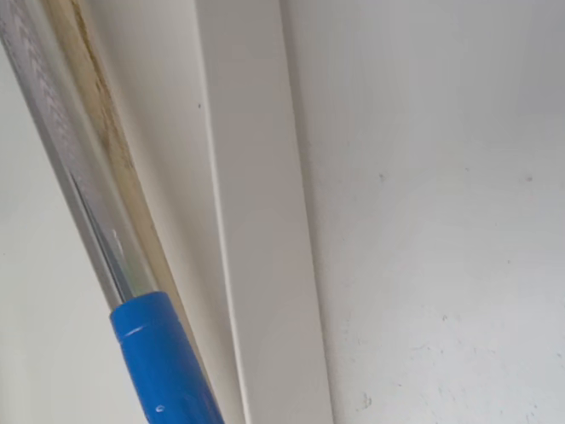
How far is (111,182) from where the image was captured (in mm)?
239

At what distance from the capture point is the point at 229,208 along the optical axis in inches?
7.48

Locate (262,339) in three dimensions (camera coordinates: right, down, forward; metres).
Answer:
(-0.006, 0.042, 0.196)

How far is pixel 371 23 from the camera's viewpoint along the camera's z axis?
250 millimetres

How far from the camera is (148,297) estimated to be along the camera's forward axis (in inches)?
8.69

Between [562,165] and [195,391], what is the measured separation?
15.5 cm

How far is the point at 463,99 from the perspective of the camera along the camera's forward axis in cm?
23.1

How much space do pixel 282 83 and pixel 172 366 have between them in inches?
4.52

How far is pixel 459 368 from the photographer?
22.3cm

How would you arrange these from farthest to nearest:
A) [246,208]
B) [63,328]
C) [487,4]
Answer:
1. [63,328]
2. [487,4]
3. [246,208]

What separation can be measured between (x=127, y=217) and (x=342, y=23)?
115 mm

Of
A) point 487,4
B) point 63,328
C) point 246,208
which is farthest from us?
point 63,328

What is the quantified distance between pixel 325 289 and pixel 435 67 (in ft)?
0.305

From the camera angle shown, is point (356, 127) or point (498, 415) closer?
point (498, 415)

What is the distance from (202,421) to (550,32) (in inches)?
7.17

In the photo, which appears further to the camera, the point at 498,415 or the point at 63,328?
the point at 63,328

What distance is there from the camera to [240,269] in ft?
0.622

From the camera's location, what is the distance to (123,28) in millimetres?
307

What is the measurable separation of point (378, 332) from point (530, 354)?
60 millimetres

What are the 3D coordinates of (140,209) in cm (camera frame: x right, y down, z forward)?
(-5.9, 0.1, 24.6)

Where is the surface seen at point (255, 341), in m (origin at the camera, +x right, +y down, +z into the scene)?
(-0.009, 0.042, 0.191)

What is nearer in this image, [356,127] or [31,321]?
[356,127]

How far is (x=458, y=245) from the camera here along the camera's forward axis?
22.7 cm
